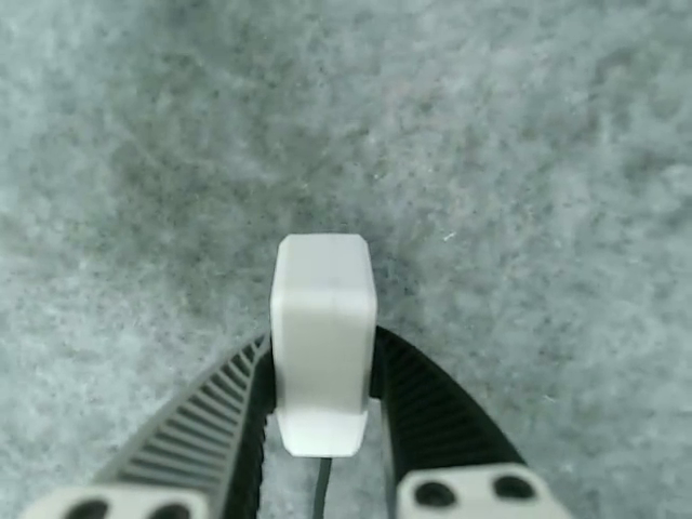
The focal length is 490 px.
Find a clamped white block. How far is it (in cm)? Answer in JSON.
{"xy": [322, 291], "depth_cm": 10.3}
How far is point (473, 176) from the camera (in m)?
0.123
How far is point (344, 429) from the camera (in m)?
0.120
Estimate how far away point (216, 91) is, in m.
0.124
